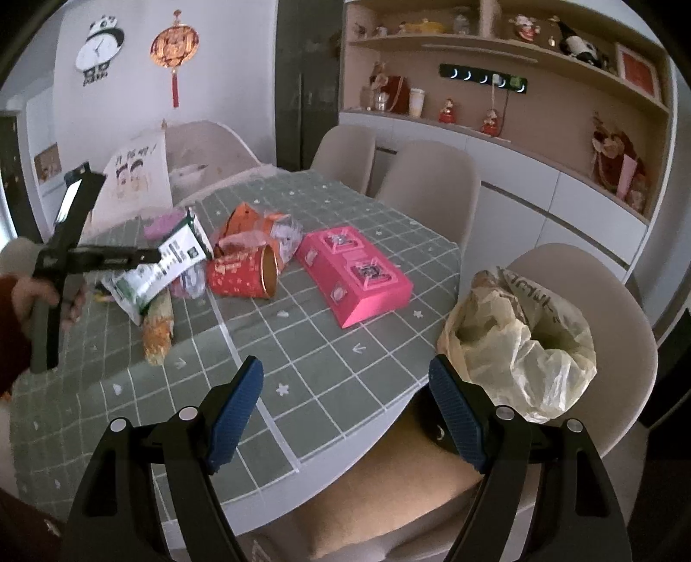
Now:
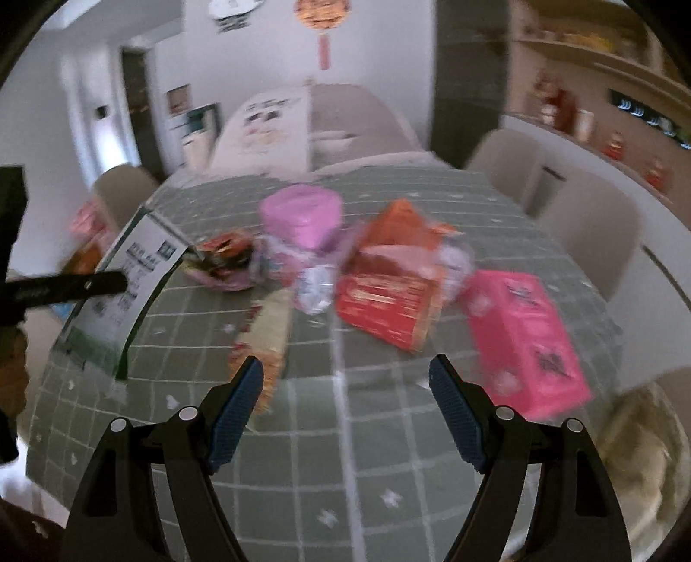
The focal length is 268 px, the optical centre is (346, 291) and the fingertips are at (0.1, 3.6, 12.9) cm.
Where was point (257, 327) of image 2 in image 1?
[151, 313]
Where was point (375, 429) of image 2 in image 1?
[257, 349]
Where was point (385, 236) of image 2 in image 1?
[233, 229]
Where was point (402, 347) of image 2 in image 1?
[260, 295]
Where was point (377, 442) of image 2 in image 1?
[261, 356]
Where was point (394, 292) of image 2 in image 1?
[240, 259]
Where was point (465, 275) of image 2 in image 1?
[293, 240]
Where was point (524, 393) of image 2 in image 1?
[349, 294]
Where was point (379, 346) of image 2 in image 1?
[246, 301]
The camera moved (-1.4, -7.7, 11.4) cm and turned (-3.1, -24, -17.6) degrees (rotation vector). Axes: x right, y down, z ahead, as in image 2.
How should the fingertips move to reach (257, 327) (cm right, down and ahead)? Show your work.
Same point in image 1: (151, 313)
Lens distortion: too large to triangulate
Depth ≈ 23.7 cm
Right of the camera ≈ -8.3 cm
Down from the camera ≈ 3.4 cm
Offset = (right, down, depth) − fingertips = (-8.3, 3.4, 23.7) − (0.1, 3.6, 12.9) = (-8.4, -0.2, 10.8) cm
Between the fingers? no
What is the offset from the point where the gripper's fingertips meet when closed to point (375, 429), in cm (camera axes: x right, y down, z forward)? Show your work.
Same point in image 1: (257, 349)
Lens distortion: too large to triangulate
Depth ≈ 19.7 cm
Right of the camera ≈ 2.3 cm
Down from the camera ≈ 11.3 cm
Offset = (right, down, depth) − fingertips = (2.3, 11.3, 19.7) − (0.1, 3.6, 12.9) = (2.2, 7.7, 6.8) cm
Between the fingers? no
